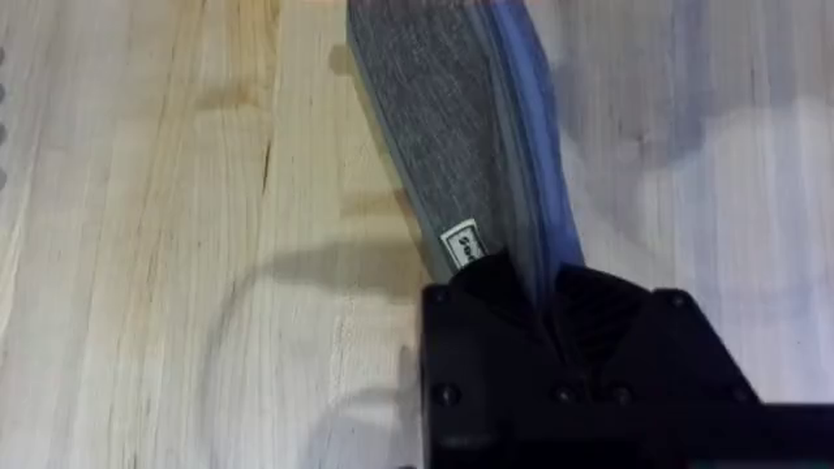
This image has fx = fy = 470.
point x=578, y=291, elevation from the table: 12 cm.
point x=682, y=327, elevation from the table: 14 cm.
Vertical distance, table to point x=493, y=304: 13 cm.
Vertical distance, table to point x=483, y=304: 13 cm.
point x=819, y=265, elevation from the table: 0 cm.
